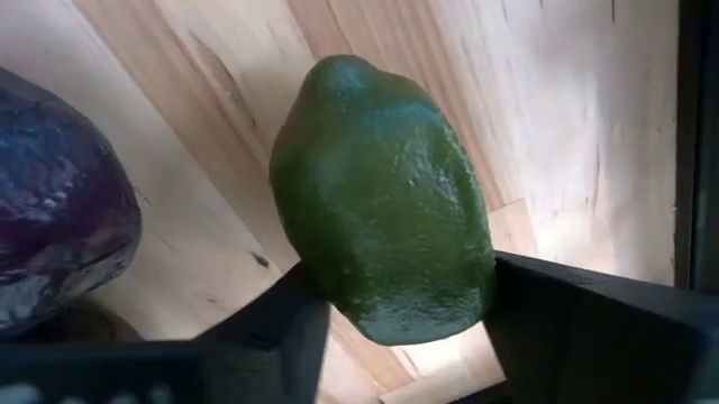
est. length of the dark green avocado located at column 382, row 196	3 inches
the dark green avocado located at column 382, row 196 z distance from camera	3 inches
